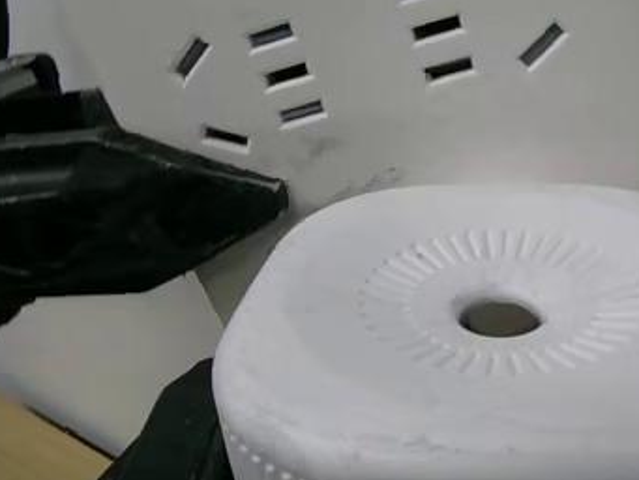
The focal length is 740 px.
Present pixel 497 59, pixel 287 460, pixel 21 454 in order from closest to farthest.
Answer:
pixel 287 460 → pixel 497 59 → pixel 21 454

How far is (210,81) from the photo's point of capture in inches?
4.56

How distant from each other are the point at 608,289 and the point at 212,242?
0.066 meters

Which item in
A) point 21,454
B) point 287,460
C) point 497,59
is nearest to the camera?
point 287,460

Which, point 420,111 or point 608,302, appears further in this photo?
point 420,111

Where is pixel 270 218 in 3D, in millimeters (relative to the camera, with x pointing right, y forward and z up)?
(-7, 118, 3)

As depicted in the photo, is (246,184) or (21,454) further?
(21,454)

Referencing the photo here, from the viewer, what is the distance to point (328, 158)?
4.58 inches

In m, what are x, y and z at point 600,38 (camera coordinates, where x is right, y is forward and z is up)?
(0.038, 0.095, 0.027)

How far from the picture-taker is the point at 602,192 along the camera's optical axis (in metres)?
0.091

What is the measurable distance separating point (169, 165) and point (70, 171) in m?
0.015

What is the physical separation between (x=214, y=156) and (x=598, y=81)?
0.199ft

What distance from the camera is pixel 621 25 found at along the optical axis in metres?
0.093

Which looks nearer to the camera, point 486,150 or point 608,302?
point 608,302

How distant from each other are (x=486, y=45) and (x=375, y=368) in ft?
0.176

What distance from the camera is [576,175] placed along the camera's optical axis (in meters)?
0.104

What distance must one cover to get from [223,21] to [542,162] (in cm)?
5.0

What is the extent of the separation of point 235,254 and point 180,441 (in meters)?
0.058

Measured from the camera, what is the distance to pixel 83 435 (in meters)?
0.546

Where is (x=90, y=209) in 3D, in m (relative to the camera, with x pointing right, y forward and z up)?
(-0.034, 0.115, 0.004)

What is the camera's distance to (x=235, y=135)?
12.1 cm

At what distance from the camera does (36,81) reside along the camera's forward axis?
0.621 ft

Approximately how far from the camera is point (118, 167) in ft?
0.370
